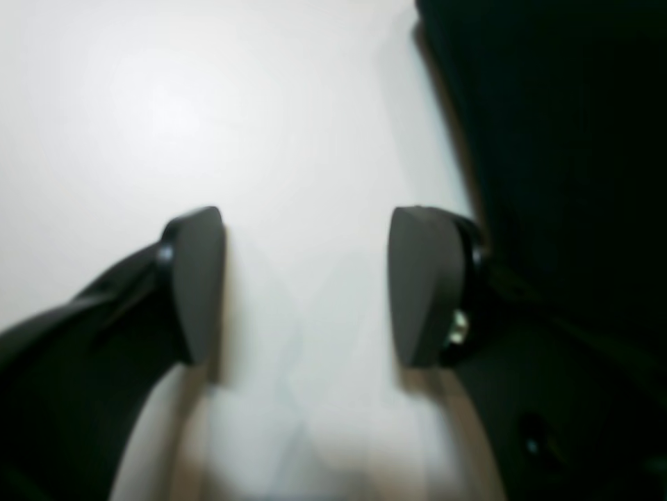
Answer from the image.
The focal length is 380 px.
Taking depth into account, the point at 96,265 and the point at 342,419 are nine centimetres apart.
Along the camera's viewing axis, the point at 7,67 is eleven centimetres out.
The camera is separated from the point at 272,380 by twelve centimetres.
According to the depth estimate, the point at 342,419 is twelve centimetres from the camera.
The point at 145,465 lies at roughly eleven centimetres from the camera.
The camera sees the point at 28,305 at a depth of eleven centimetres.
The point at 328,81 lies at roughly thirteen centimetres from the camera.
